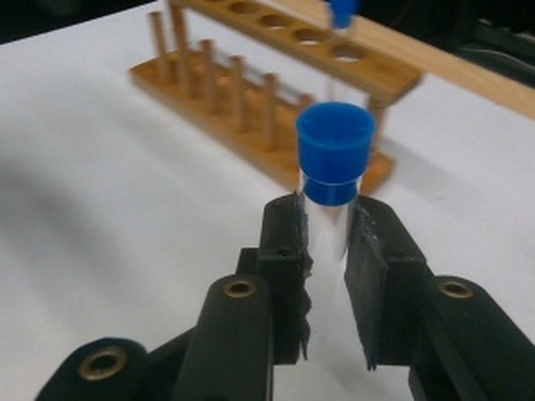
### Grasp planning: width of the upright blue-capped tube? Use cm.
1.1 centimetres

### How much does the upright blue-capped tube measure along its longest side? Use cm.
1.9 centimetres

